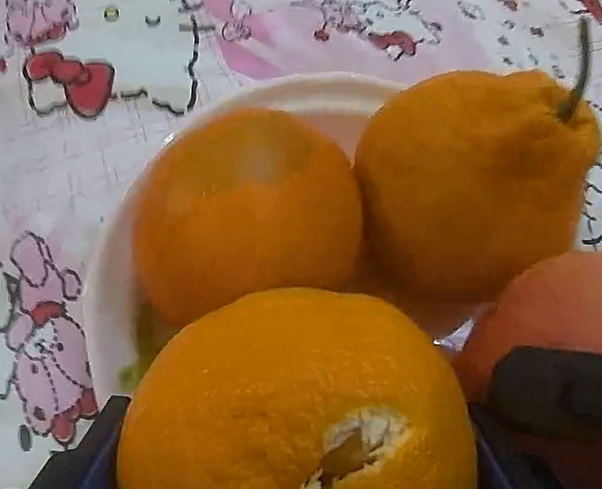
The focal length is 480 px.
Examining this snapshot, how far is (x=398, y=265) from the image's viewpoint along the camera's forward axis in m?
0.158

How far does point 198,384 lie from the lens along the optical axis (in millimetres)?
80

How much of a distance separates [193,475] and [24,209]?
0.156m

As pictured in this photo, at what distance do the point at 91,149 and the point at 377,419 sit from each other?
0.568ft

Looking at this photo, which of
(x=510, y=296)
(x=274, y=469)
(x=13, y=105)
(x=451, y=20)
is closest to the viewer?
(x=274, y=469)

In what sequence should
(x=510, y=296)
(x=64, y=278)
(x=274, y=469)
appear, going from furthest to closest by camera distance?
(x=64, y=278) → (x=510, y=296) → (x=274, y=469)

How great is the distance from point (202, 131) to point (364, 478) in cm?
10.8

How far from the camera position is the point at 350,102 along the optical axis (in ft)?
0.668

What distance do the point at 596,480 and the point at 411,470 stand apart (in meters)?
0.060

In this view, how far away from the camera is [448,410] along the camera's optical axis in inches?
3.30

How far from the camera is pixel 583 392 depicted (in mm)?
79

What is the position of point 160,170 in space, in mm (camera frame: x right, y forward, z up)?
(-41, 137, 22)

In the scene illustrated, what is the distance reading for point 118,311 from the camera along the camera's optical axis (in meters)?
0.155

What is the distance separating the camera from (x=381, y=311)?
95mm

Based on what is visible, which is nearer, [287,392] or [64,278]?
[287,392]

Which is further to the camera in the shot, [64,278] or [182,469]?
[64,278]

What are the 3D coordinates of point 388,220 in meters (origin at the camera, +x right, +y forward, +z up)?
(0.028, 0.151, 0.008)

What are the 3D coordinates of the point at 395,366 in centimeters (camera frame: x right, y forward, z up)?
(1.7, 8.4, -2.2)

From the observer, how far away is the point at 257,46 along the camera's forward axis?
8.90 inches

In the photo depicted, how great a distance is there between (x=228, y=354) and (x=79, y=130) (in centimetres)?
16.0

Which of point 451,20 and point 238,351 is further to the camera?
point 451,20

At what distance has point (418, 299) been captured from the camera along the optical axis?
0.167 metres

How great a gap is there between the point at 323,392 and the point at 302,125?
0.094 meters
